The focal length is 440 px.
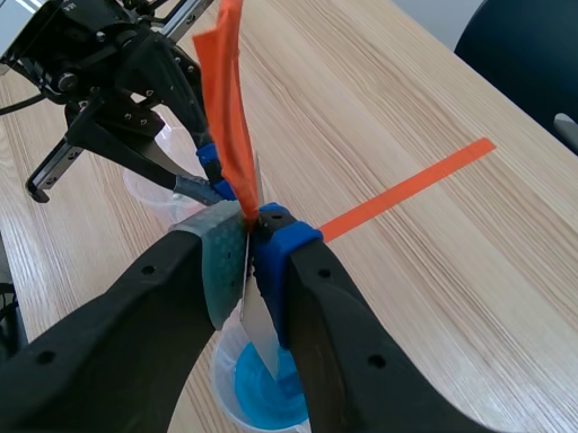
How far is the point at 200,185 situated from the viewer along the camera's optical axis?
248 mm

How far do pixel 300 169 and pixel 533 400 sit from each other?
0.321 meters

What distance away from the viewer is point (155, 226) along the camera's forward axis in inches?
19.70

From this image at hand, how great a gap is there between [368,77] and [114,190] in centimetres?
35.1

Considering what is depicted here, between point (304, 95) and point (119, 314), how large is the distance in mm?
530

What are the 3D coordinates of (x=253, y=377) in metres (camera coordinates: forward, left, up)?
(0.378, 0.030, -0.137)

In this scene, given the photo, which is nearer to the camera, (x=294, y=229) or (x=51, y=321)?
(x=294, y=229)

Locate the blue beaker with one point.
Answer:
[256, 395]

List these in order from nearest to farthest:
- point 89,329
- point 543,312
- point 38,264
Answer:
point 89,329 < point 543,312 < point 38,264

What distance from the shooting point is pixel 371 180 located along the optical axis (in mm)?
498

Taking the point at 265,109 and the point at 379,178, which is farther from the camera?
the point at 265,109

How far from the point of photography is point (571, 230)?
443mm

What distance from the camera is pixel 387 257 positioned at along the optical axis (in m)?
0.451

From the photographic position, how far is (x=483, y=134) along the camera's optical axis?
1.682ft

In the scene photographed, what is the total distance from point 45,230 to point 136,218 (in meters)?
0.109

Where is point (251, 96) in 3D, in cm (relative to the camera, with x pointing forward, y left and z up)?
(58.1, 5.0, 15.9)

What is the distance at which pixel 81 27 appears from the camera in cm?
20.2

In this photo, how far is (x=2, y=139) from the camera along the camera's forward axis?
1.932ft
